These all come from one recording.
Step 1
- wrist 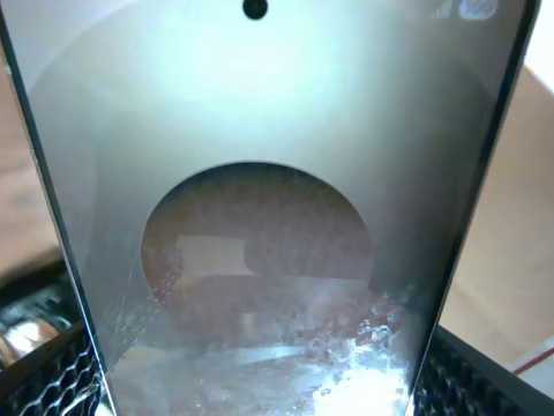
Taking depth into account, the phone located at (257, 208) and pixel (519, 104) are 93 cm apart.
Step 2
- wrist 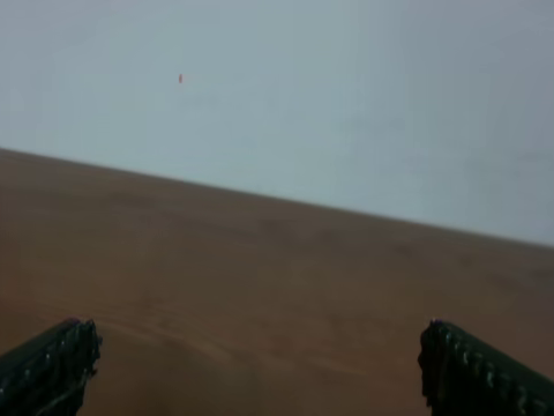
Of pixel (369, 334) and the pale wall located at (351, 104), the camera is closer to pixel (369, 334).
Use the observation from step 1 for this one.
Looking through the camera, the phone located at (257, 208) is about 7 cm away.
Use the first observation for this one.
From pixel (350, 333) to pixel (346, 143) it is 4 cm.
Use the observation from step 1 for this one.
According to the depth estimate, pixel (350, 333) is 8 cm from the camera.
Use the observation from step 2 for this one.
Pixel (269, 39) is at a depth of 53 cm.
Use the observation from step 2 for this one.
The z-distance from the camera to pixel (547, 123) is 56 cm.
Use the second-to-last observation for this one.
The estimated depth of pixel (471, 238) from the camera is 86 cm.
